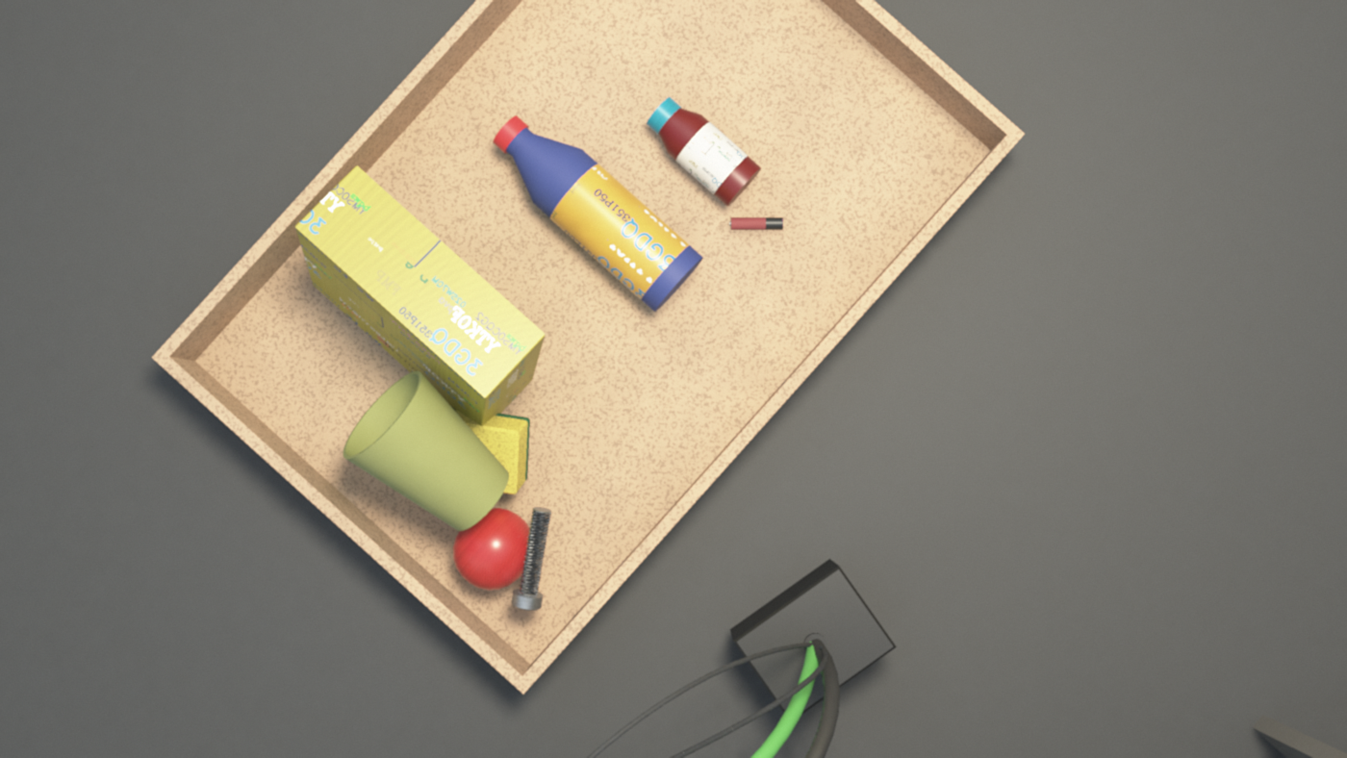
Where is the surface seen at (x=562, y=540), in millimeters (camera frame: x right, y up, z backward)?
(-93, -135, -1398)

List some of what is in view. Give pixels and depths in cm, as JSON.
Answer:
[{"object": "bolt", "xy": [533, 563], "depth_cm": 133.7}, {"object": "box", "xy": [419, 298], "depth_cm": 122.7}]

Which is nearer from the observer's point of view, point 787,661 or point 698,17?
point 787,661

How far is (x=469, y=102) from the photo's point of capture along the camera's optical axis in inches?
55.61

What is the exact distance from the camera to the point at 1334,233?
1410 millimetres

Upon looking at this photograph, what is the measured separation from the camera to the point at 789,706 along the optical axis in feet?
3.998

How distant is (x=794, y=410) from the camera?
55.31 inches

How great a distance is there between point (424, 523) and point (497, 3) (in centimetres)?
43.4

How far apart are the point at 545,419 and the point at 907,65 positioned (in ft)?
1.386

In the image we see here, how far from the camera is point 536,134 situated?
4.631 feet

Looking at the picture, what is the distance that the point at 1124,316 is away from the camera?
1.407 meters

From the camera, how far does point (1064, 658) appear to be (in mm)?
1397

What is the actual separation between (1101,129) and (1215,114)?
0.098 m

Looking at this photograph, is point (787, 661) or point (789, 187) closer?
point (787, 661)

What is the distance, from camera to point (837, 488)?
140.2 cm

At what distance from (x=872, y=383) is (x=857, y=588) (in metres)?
0.172

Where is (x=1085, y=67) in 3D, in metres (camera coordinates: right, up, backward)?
(0.350, 0.264, -1.416)
